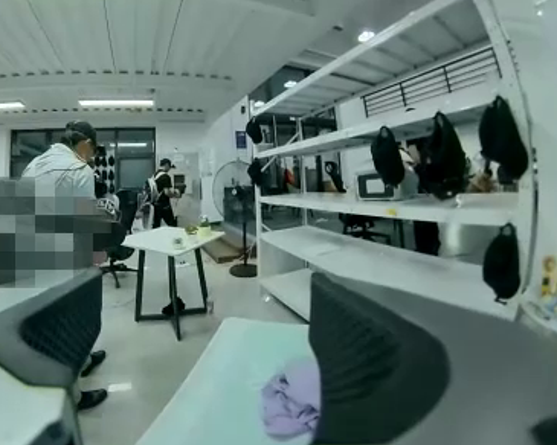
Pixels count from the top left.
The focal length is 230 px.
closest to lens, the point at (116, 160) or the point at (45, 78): The point at (45, 78)
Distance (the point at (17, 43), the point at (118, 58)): 4.2 ft
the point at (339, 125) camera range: 21.7 ft
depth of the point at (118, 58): 6.2 ft
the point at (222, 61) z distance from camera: 8.5 ft
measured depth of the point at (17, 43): 3.0 ft
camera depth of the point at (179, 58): 7.5 ft
